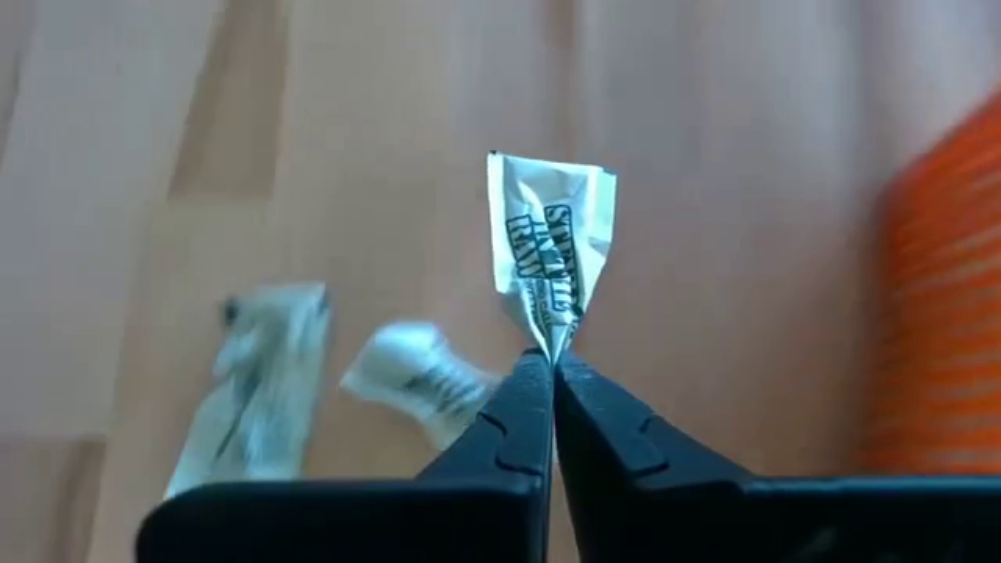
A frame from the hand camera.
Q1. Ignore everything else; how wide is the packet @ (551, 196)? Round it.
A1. About 3 cm

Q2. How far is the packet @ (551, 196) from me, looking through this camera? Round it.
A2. About 12 cm

